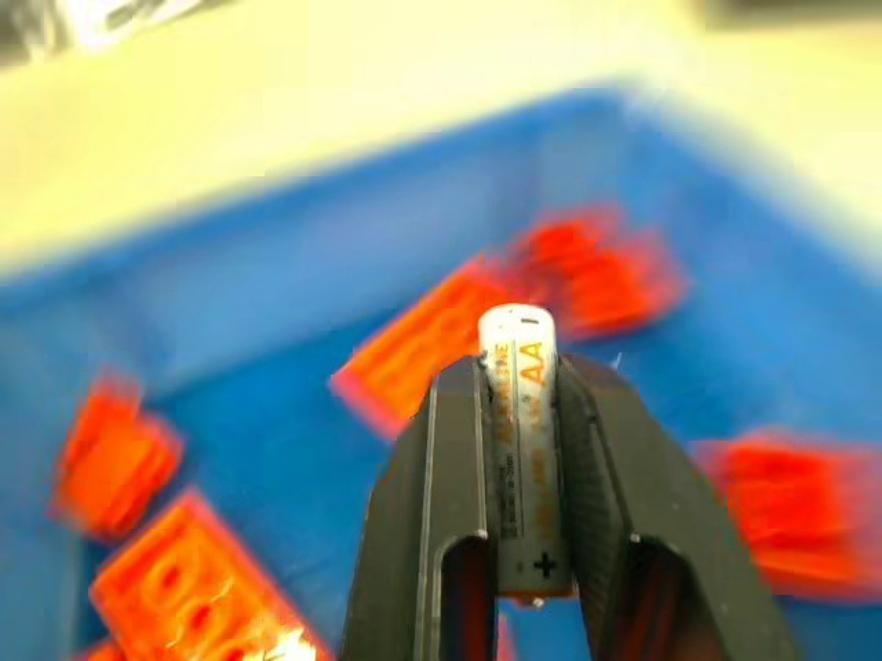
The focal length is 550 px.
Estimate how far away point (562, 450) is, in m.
0.08
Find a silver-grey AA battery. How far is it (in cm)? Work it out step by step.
Pixel: (522, 438)
Opposite edges: (515, 304), (533, 595)
Size in the image = √((533 - 515)² + (595 - 304)²) = 292 px
Real size ≈ 4.5 cm
Distance = focal length · real size / size in the image = 550 · 4.5 / 292 = 8.5 cm
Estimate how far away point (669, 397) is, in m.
0.17
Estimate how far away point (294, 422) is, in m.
0.18
